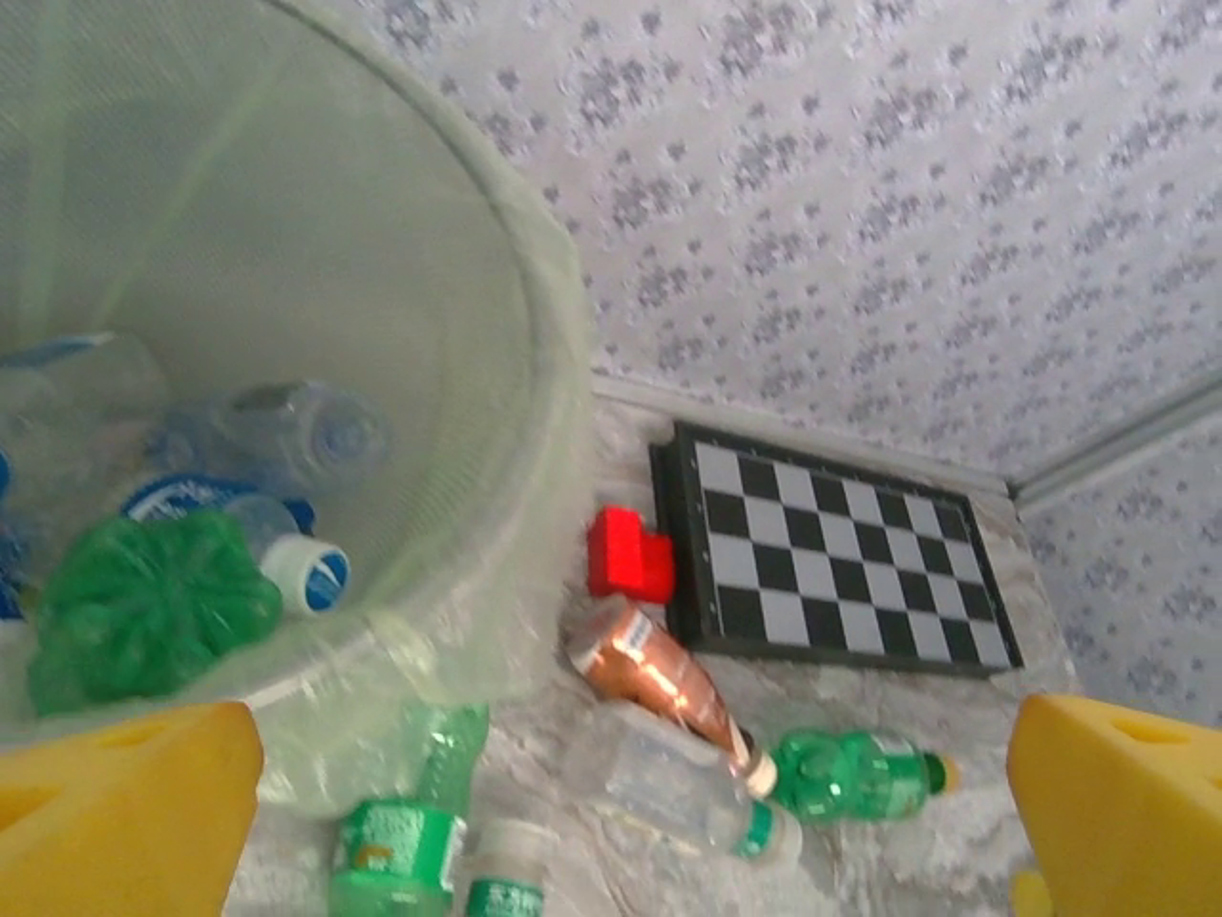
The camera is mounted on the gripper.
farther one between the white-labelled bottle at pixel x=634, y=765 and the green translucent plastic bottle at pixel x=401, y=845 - the white-labelled bottle
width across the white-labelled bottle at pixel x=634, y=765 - 5.9 centimeters
